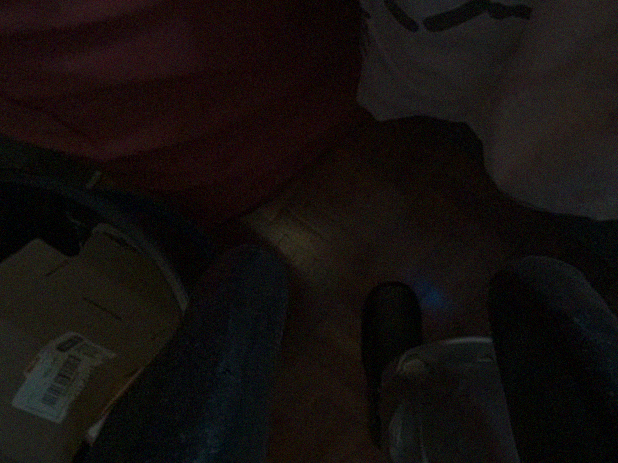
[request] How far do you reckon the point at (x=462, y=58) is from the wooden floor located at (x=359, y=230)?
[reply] 13.4 inches
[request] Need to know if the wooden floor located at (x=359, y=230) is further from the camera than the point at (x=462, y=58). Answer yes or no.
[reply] Yes
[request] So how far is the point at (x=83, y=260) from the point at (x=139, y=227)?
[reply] 3.0 inches
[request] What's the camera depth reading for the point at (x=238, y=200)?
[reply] 22.9 inches
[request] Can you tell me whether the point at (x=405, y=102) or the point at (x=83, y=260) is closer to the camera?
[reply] The point at (x=405, y=102)
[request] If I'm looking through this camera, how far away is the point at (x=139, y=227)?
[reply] 16.6 inches
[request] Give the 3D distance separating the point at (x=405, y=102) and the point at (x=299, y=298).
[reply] 12.8 inches
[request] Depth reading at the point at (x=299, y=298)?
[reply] 25.4 inches
